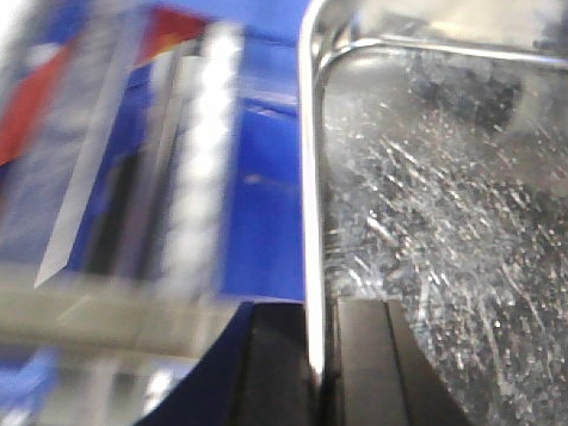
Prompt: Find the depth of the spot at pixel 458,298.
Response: About 0.162 metres.

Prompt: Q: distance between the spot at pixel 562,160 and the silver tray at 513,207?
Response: About 0.029 metres.

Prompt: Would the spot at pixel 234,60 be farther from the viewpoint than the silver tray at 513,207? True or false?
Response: True.

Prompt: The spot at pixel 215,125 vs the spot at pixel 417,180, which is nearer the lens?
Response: The spot at pixel 417,180.

